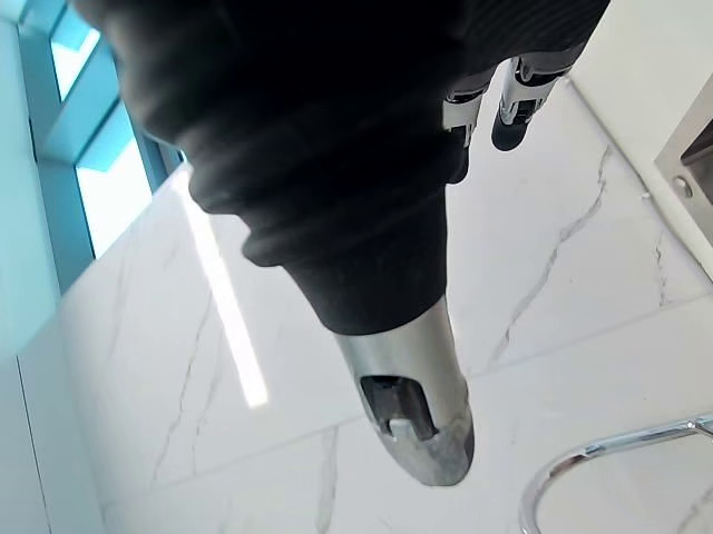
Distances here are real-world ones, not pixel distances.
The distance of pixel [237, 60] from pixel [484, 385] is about 461 mm.
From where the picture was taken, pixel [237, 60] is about 39 mm away.
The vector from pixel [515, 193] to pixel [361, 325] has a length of 454 mm.
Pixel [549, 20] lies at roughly 77 mm from the camera.
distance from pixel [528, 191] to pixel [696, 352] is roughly 242 mm
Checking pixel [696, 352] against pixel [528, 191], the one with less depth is pixel [696, 352].
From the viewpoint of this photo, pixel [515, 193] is 438 mm away.
